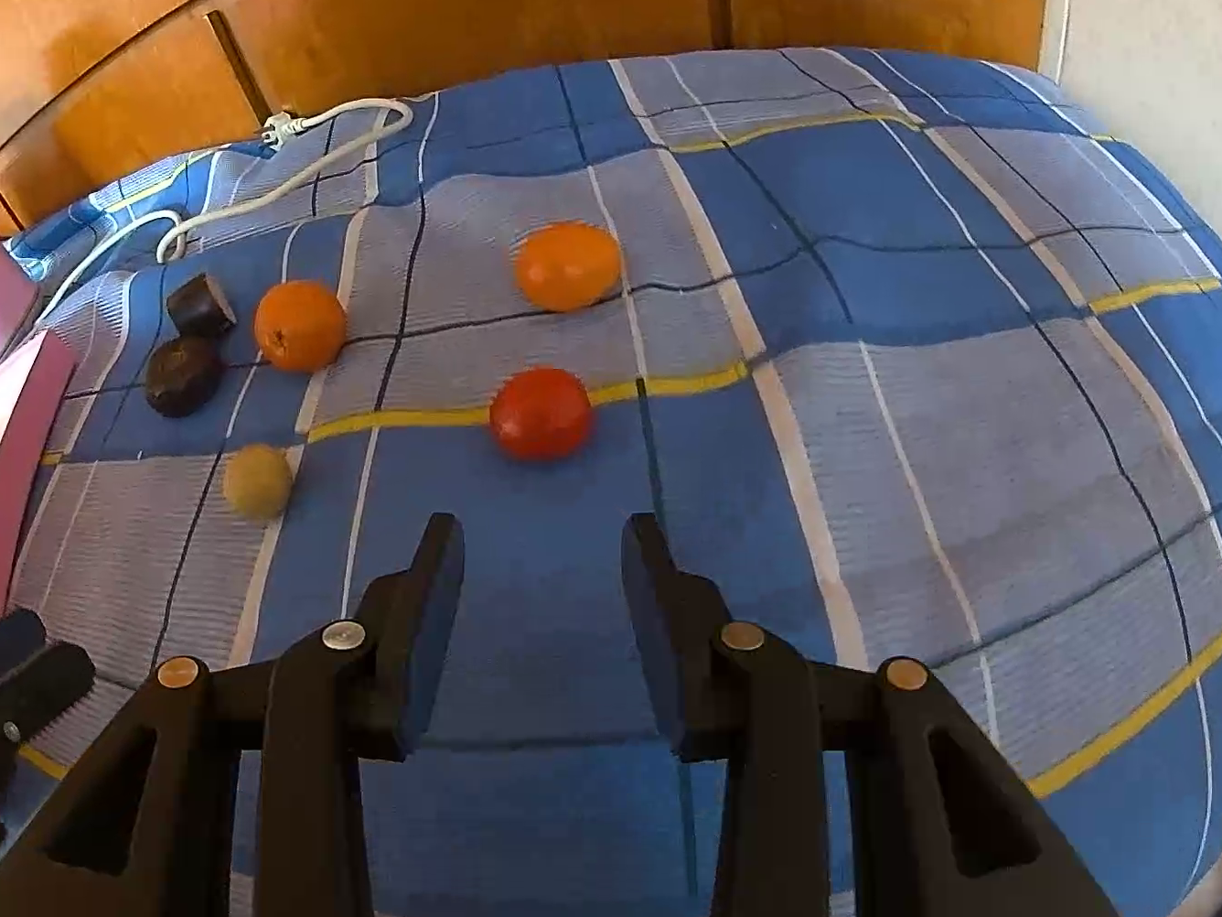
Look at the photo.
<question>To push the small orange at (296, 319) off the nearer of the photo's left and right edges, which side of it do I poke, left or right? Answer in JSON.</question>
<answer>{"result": "right"}</answer>
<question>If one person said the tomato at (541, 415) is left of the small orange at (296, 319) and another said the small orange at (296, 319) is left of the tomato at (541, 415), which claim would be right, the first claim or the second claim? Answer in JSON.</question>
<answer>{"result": "the second claim"}</answer>
